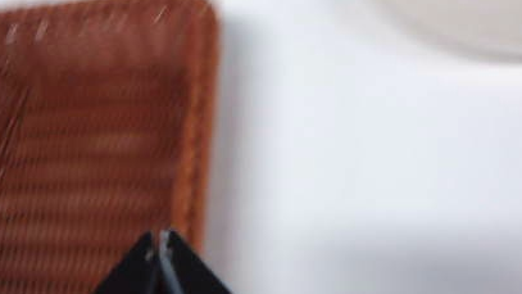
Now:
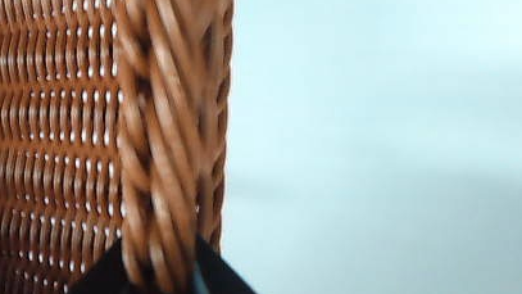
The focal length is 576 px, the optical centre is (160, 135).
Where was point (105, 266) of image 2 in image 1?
on the gripper
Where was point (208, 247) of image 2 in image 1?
on the gripper
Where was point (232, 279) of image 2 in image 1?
on the gripper
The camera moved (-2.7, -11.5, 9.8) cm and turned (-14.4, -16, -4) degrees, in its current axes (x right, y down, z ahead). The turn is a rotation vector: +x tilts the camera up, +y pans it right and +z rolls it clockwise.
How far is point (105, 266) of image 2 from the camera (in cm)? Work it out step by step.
In image 1: it moves with the camera, so can't triangulate
Depth ≈ 11.0 cm
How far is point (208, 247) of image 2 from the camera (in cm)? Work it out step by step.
In image 1: it moves with the camera, so can't triangulate
Depth ≈ 11.9 cm
